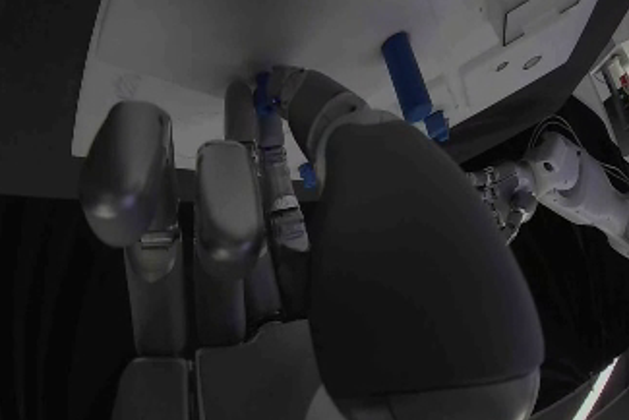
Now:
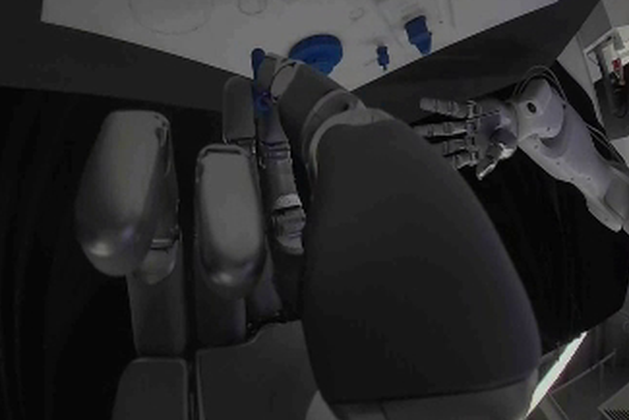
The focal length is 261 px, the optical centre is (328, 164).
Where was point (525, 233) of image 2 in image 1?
[547, 266]
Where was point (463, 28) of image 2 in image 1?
[477, 106]
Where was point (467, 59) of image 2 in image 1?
[480, 124]
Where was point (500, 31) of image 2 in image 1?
[512, 98]
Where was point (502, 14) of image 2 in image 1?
[514, 87]
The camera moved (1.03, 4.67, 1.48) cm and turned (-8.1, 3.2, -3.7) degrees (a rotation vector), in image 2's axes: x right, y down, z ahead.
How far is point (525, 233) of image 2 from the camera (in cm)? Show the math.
Match in image 1: (547, 266)
Lens distortion: too large to triangulate
Depth by eye ≈ 102.8 cm
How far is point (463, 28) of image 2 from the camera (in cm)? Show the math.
Match in image 1: (477, 106)
Lens distortion: too large to triangulate
Depth by eye ≈ 28.2 cm
